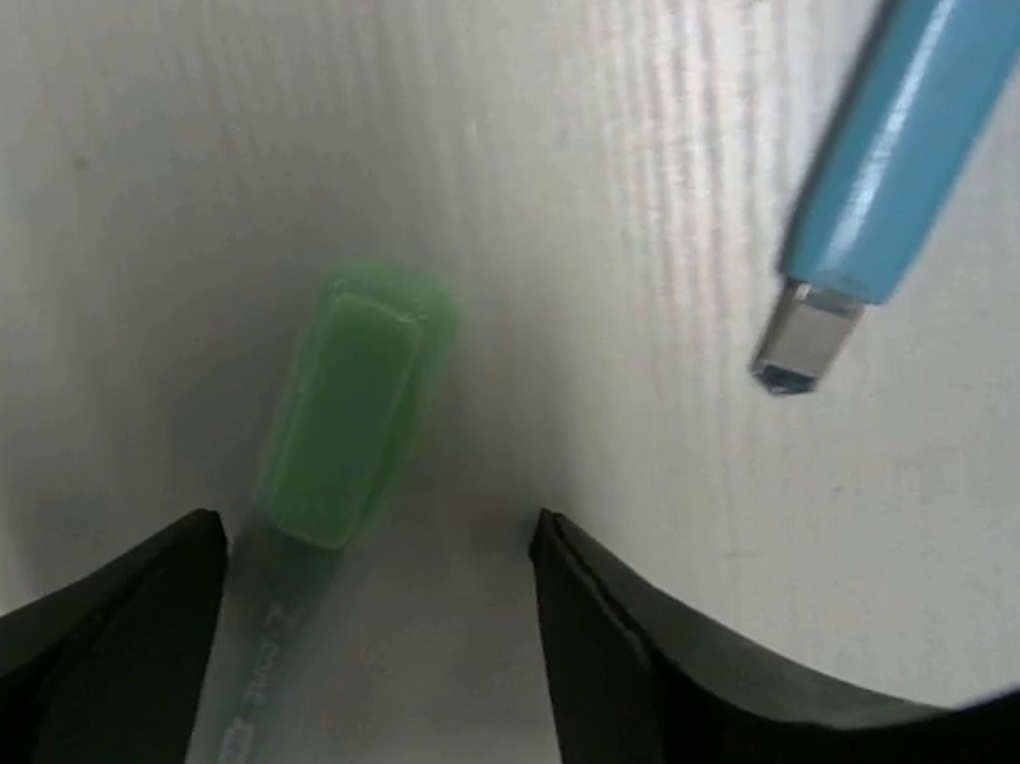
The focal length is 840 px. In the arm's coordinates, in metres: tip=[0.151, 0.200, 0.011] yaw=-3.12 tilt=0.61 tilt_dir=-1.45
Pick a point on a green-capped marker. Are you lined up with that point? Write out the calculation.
Green-capped marker: at (331, 447)
Spot straight below the gripper: (378, 530)
Error right in the image ≈ -0.007 m
Error up in the image ≈ 0.017 m
Image right, in the arm's axes = (cos(yaw), sin(yaw)) = (cos(-3.12), sin(-3.12)) = (-1.000, -0.022)
Image up, in the arm's axes = (-sin(yaw), cos(yaw)) = (0.022, -1.000)
Move = error right × image right + error up × image up = -0.007 × (-1.000, -0.022) + 0.017 × (0.022, -1.000) = (0.007, -0.017) m
Target = tip + move = (0.151, 0.200) + (0.007, -0.017) = (0.158, 0.183) m
Length of the move = √(0.007² + (-0.017)²) = 0.018 m
Lined up (within 0.02 m)? 0.018 < 0.02, so yes
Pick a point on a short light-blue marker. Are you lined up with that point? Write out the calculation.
Short light-blue marker: at (914, 109)
Spot straight below the gripper: (378, 530)
Error right in the image ≈ 0.079 m
Error up in the image ≈ 0.070 m
Image right, in the arm's axes = (cos(yaw), sin(yaw)) = (cos(-3.12), sin(-3.12)) = (-1.000, -0.022)
Image up, in the arm's axes = (-sin(yaw), cos(yaw)) = (0.022, -1.000)
Move = error right × image right + error up × image up = 0.079 × (-1.000, -0.022) + 0.070 × (0.022, -1.000) = (-0.077, -0.072) m
Target = tip + move = (0.151, 0.200) + (-0.077, -0.072) = (0.074, 0.128) m
Length of the move = √((-0.077)² + (-0.072)²) = 0.105 m
Lined up (within 0.02 m)? 0.105 ≥ 0.02, so no
